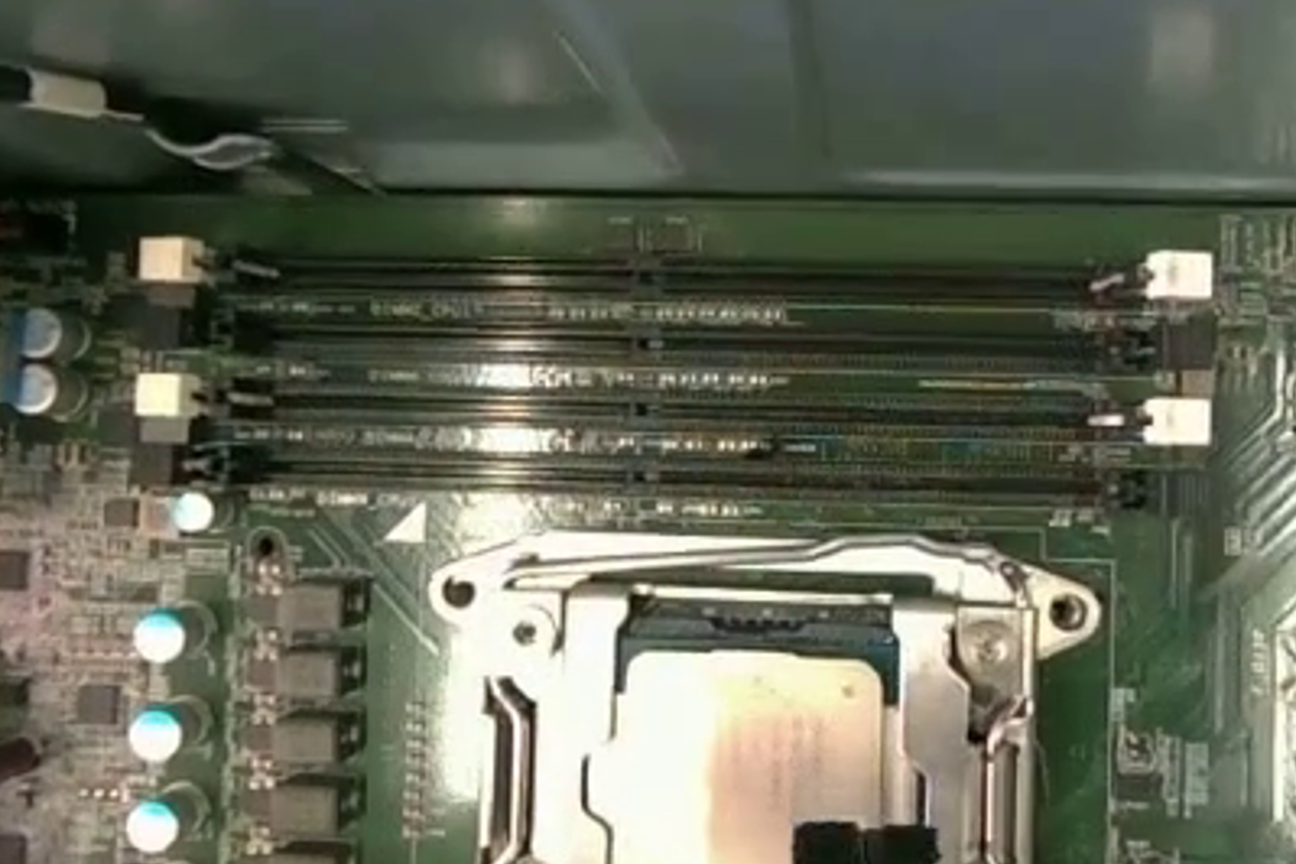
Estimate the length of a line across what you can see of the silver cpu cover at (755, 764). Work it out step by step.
Real size ≈ 8.2 cm
Endpoints: (491, 762), (1033, 768)
Size in the image = √((1033 - 491)² + (768 - 762)²) = 542 px
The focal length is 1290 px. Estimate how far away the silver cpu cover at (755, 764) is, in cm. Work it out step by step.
Distance = focal length × real size / size in the image = 1290 × 8.2 / 542 = 19.5 cm
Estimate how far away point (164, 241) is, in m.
0.188
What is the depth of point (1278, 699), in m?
0.194
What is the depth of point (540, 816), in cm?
19.4
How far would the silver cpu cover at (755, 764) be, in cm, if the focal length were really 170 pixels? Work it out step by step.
Distance = focal length × real size / size in the image = 170 × 8.2 / 542 = 2.6 cm
